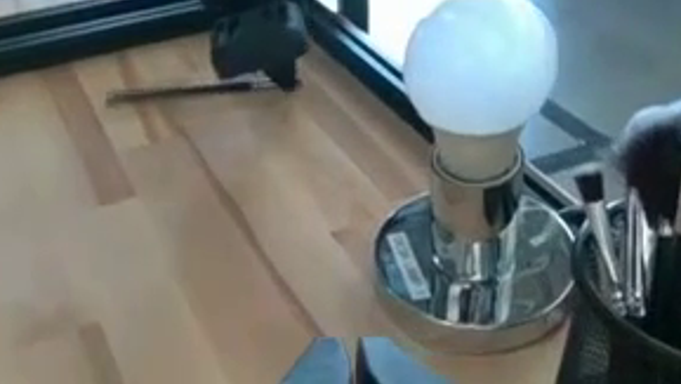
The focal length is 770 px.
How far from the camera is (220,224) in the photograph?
16.98 inches

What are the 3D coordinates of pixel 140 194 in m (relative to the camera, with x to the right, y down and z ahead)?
(-0.121, 0.002, 0.457)

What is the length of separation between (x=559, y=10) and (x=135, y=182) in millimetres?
2483

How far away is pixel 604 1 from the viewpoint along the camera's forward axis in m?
2.78

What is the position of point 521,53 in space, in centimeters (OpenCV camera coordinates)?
(6.7, -5.1, 29.5)

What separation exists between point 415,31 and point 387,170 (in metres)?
0.18

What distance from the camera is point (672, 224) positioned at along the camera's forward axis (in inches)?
10.50

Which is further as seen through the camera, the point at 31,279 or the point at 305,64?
the point at 305,64

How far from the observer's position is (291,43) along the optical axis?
458 mm

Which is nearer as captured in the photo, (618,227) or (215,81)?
(618,227)

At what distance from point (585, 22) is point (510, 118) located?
251.1 cm

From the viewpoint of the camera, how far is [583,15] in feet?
8.83

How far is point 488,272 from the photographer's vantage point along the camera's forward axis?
0.36m

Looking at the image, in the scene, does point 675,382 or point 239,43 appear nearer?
point 675,382

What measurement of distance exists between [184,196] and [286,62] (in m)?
0.10

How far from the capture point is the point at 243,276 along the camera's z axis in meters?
0.40

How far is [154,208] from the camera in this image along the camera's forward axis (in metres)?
0.44

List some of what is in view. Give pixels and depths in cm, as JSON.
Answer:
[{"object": "brush", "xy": [182, 93], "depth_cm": 55.6}]
